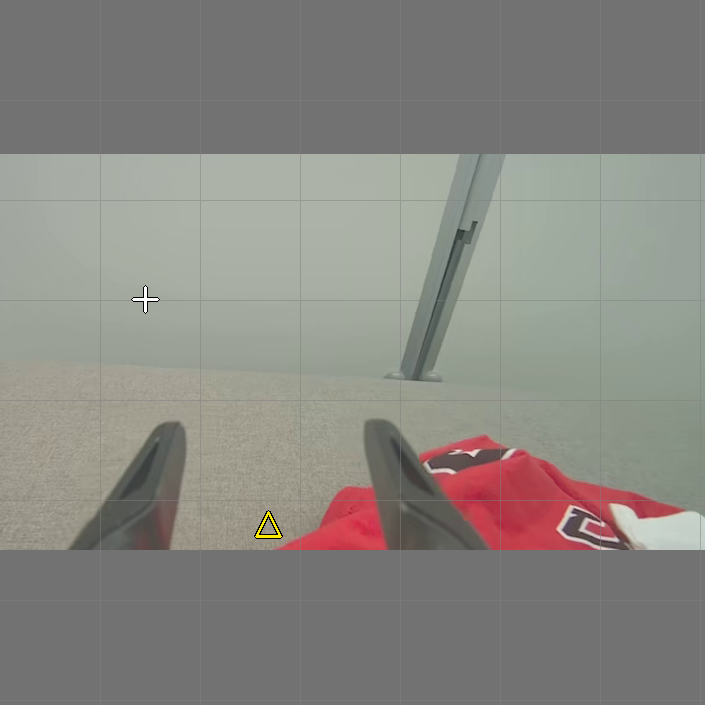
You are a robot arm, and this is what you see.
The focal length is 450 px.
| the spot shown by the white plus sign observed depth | 69 centimetres |
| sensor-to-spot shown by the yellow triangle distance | 27 centimetres |
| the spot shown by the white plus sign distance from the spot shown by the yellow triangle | 54 centimetres |
